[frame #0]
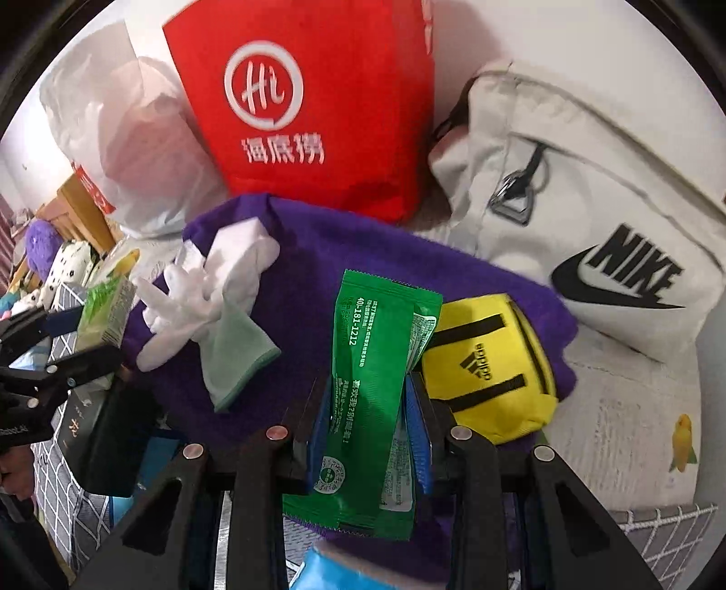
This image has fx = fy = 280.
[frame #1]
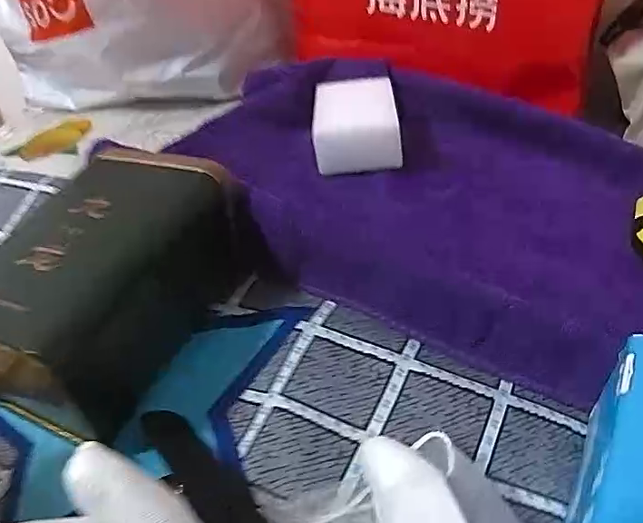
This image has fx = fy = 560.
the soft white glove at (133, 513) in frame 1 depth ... 12cm
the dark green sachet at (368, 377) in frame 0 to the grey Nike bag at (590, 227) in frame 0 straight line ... 17cm
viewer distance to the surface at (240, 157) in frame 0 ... 24cm
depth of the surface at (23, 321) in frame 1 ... 17cm
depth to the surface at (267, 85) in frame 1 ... 38cm
